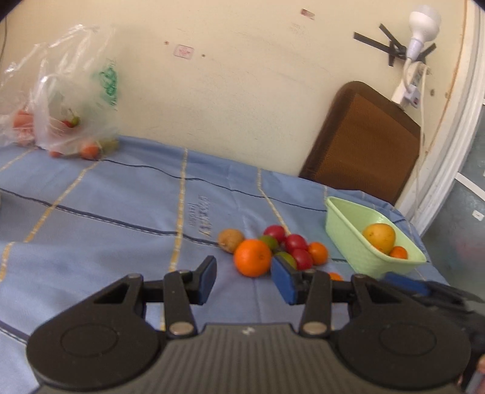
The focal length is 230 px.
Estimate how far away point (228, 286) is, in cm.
20.0
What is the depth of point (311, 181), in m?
0.51
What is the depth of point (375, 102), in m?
0.41
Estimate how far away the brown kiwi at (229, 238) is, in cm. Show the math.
Actual size ~ 2.6 cm
Edges: (222, 248), (237, 229)
Size in pixels = sqrt((237 - 222)**2 + (248 - 229)**2) = 24 px
Depth = focal length * actual size / size in pixels = 230 * 2.6 / 24 = 24.9 cm
